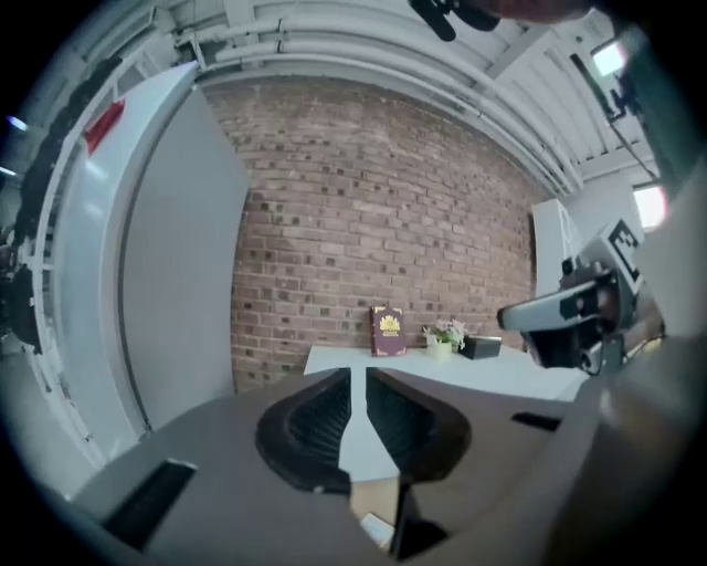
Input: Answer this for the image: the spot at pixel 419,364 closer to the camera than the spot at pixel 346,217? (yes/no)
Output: Yes
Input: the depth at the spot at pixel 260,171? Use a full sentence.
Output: The spot at pixel 260,171 has a depth from the camera of 689 mm.
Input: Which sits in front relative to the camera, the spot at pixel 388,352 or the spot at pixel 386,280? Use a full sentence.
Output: Out of the spot at pixel 388,352 and the spot at pixel 386,280, closest to the camera is the spot at pixel 388,352.
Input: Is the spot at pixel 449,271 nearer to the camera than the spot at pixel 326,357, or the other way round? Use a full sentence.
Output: Comparing how far the spot at pixel 326,357 and the spot at pixel 449,271 are from the camera, the nearer is the spot at pixel 326,357.
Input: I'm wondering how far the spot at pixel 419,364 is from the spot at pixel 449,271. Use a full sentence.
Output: Measured in 3D, the distance from the spot at pixel 449,271 to the spot at pixel 419,364 is 548 mm.
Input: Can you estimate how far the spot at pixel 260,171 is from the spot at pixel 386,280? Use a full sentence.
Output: The real-world distance between the spot at pixel 386,280 and the spot at pixel 260,171 is approximately 859 mm.
